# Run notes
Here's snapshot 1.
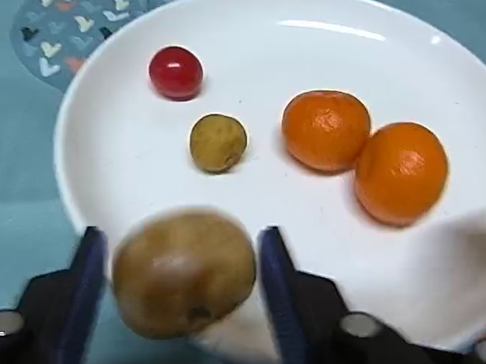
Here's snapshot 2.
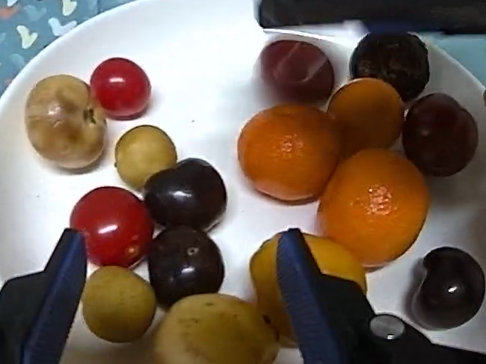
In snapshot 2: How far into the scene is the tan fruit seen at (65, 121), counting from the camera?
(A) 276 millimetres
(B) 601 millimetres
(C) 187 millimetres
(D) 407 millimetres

C

